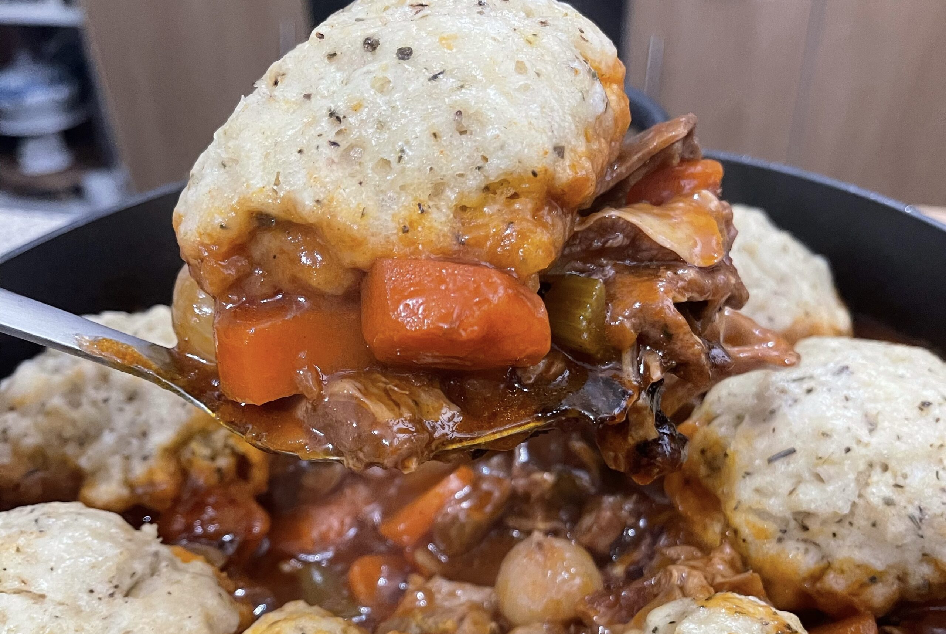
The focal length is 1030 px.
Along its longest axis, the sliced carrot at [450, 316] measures 3.0 centimetres.
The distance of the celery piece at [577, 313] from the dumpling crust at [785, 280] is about 9.1 centimetres.
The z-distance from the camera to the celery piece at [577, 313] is 17.1 centimetres.
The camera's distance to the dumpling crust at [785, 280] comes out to 24.3 centimetres.
